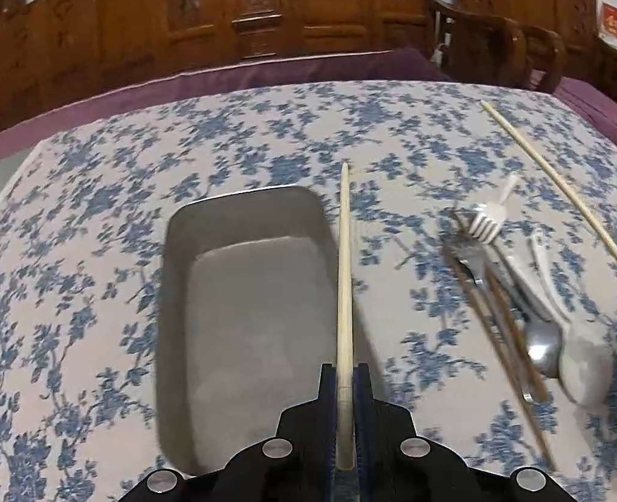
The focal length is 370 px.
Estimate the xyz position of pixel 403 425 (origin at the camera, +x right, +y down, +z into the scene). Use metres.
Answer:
(0.024, 0.045, 0.086)

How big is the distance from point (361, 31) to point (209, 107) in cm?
80.2

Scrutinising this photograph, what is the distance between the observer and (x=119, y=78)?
1081 mm

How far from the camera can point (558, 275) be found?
287 mm

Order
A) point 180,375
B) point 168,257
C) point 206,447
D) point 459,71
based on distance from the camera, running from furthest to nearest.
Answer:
point 459,71 → point 168,257 → point 180,375 → point 206,447

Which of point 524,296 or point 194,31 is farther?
point 194,31

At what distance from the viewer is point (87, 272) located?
31.7 cm

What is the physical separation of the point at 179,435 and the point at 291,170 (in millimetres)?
300

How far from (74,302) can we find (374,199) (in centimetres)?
30.8

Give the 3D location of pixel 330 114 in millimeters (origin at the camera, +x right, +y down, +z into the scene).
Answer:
(29, -198, 513)

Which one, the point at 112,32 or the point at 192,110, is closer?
the point at 192,110

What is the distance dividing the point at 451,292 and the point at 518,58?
68.7 centimetres

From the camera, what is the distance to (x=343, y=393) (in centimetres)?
10.9

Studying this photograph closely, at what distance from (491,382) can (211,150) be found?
406mm

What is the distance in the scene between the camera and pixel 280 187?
0.975 ft

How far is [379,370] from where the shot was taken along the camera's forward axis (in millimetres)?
236

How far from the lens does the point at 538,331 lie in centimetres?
23.6

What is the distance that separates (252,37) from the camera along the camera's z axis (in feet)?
3.532

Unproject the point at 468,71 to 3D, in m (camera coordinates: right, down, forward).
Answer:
(0.425, -0.506, 0.873)

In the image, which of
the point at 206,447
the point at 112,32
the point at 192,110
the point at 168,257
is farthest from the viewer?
the point at 112,32

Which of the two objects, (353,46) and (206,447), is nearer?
(206,447)

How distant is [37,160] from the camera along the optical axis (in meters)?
0.511

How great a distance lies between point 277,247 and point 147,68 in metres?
1.119
